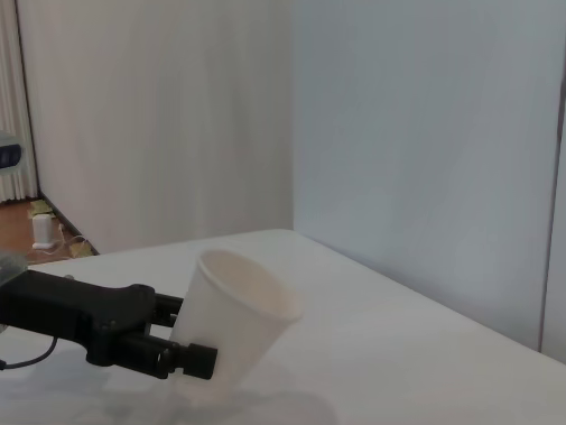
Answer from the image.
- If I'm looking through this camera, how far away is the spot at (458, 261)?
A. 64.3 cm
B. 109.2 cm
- A
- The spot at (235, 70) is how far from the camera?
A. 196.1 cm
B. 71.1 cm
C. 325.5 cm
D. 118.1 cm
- D
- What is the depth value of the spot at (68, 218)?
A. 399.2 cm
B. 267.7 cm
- B
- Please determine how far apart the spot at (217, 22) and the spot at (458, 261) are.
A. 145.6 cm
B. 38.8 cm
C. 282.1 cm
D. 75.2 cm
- D
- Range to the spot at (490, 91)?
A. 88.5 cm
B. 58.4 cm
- B
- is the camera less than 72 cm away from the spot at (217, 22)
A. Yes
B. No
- B
